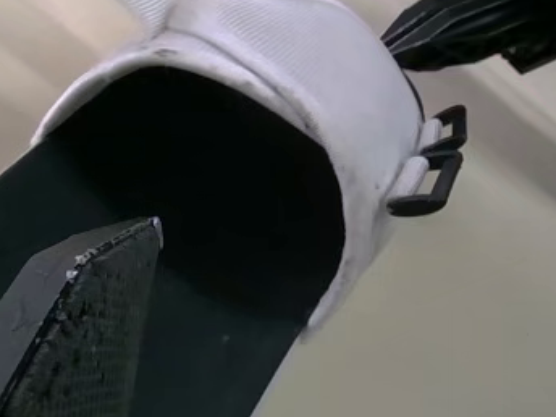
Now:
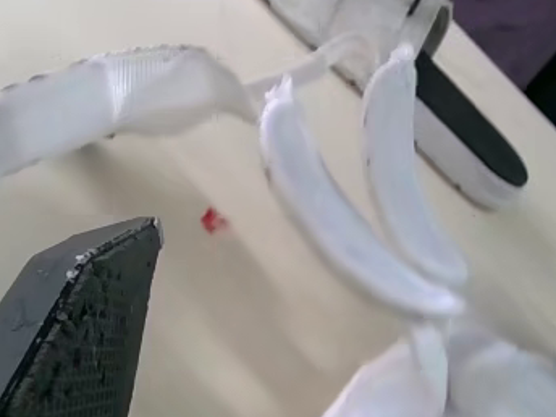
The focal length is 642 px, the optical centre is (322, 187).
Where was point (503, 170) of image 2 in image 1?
out of view
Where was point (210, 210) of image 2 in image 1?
hidden
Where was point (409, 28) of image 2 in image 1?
out of view
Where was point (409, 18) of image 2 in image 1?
out of view
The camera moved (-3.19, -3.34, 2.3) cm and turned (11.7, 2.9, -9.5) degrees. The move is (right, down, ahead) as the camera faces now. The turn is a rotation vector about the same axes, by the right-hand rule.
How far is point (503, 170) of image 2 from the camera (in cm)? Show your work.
Match in image 1: out of view, so can't triangulate
Depth by eye ≈ 40.0 cm
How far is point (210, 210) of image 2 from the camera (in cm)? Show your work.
Match in image 1: hidden, so can't triangulate
Depth by eye ≈ 21.9 cm
